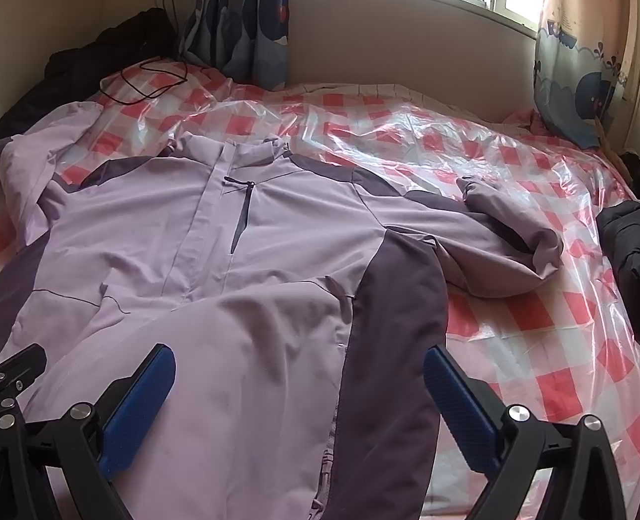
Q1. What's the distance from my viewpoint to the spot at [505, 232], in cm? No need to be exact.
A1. 32 cm

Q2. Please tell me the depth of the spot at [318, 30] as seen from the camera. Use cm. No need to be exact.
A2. 72 cm

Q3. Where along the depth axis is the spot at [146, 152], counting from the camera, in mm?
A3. 450 mm

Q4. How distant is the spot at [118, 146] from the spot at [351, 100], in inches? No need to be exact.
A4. 22 in

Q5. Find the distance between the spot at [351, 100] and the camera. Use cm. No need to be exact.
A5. 70 cm

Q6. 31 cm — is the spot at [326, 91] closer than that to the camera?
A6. no

